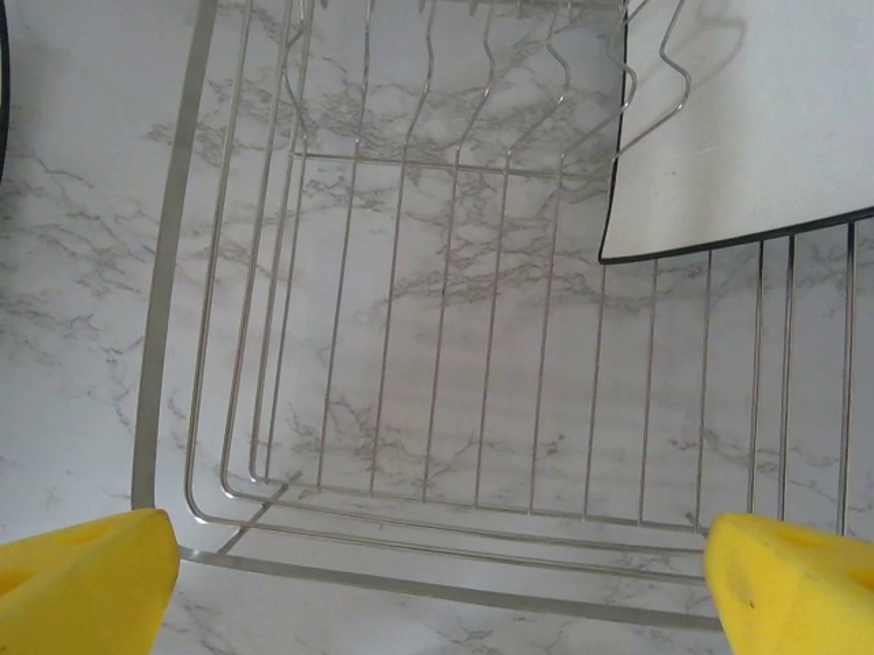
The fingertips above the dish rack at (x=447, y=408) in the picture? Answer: no
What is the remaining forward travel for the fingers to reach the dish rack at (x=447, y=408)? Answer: ~0.210 meters
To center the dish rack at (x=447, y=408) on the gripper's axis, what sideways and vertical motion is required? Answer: 0.004 meters to the right, then 0.108 meters down
